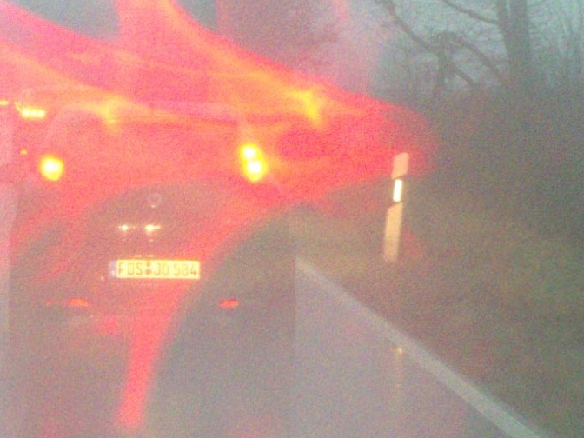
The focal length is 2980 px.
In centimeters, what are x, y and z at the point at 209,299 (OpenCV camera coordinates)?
(-45, 43, 1616)

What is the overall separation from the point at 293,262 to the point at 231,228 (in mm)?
383

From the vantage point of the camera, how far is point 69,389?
1615 cm

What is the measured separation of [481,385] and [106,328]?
213 centimetres

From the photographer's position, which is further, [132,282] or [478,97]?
[478,97]

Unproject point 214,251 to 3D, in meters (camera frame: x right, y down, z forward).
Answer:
(-0.42, 0.18, 16.12)

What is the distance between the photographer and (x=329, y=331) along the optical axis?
52.9ft

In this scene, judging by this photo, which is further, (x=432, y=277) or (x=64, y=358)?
(x=432, y=277)

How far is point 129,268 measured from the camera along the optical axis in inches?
634

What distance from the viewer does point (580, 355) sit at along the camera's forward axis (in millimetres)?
16167

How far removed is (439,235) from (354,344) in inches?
357

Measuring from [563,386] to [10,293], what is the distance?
3.00 m

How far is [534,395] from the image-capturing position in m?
15.0

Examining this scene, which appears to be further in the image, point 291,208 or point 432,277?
point 432,277

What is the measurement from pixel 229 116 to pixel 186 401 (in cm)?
156

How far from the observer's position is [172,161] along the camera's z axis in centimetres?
1620

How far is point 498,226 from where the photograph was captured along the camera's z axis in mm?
25201

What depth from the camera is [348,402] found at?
16.2m

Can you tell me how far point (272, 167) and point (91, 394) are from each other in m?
1.59

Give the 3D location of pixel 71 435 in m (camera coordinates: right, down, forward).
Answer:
(-1.19, 1.16, 16.08)

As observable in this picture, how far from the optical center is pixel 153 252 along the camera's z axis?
16.2m
